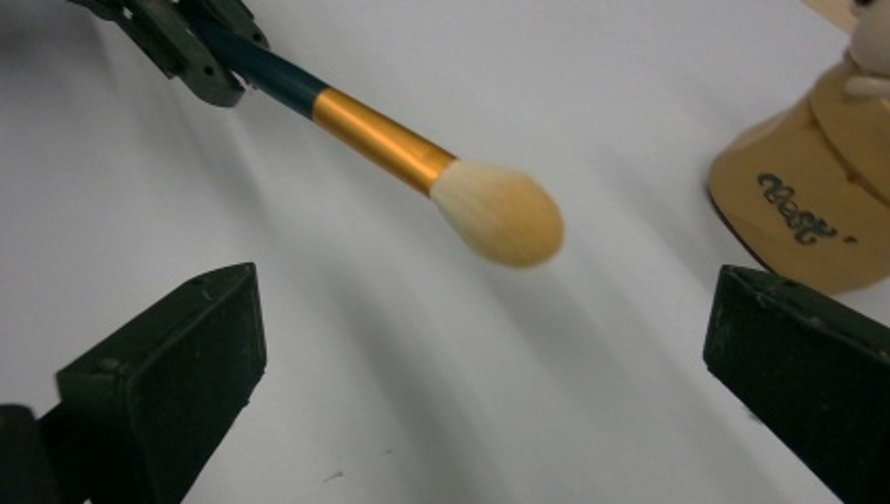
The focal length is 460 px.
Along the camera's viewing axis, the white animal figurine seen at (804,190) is 17 centimetres out.
